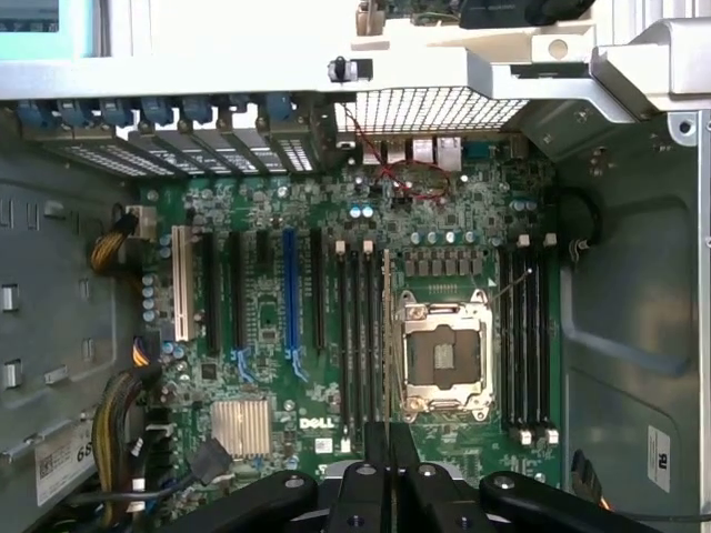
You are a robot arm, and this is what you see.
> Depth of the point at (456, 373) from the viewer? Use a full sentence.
Along the camera's viewing axis, the point at (456, 373) is 33.9 cm out.
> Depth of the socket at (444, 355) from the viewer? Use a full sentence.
Along the camera's viewing axis, the socket at (444, 355) is 34.0 cm out.
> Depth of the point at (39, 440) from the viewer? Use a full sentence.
Along the camera's viewing axis, the point at (39, 440) is 23.5 cm out.
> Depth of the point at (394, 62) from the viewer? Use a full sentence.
Along the camera's viewing axis, the point at (394, 62) is 18.6 cm out.
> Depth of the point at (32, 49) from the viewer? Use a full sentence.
Along the camera's viewing axis, the point at (32, 49) is 31.3 cm out.
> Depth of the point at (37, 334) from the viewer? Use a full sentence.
Along the camera's viewing axis, the point at (37, 334) is 23.6 cm out.
